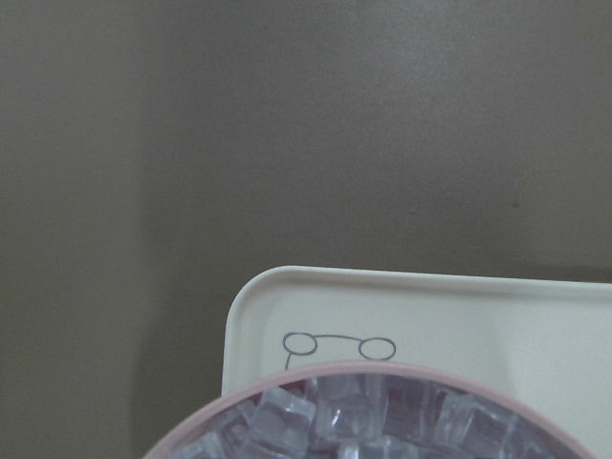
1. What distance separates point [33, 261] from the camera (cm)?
Its depth is about 25.7cm.
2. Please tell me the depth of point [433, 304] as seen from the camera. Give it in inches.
Looks like 9.2in.
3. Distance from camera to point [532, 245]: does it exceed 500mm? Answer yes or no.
No.
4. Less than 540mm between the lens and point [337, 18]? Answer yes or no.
Yes.
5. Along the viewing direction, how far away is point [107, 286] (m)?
0.252m or so.
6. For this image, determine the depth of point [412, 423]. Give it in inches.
Roughly 7.9in from the viewpoint.
